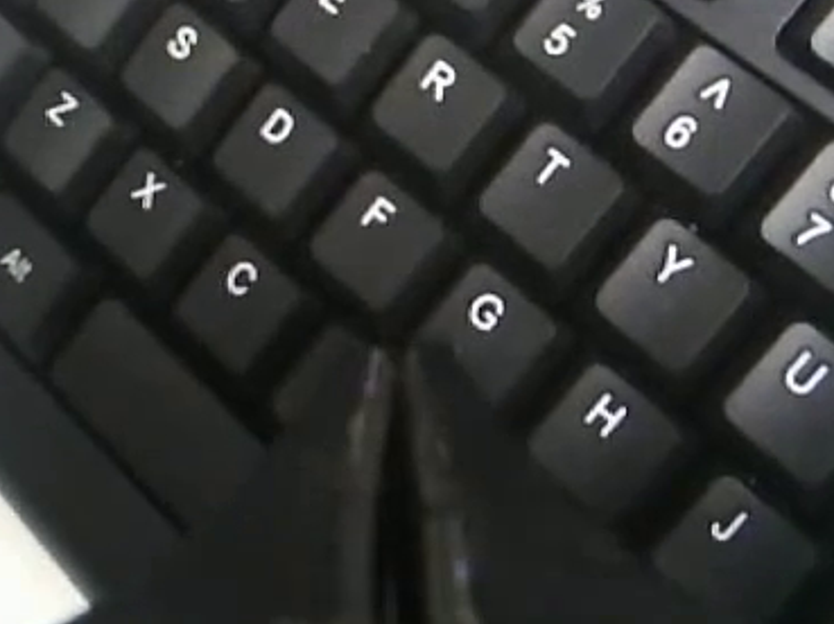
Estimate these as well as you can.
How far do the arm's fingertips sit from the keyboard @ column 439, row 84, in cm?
5.4
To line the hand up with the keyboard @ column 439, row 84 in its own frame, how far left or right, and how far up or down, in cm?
right 0.7; up 3.3
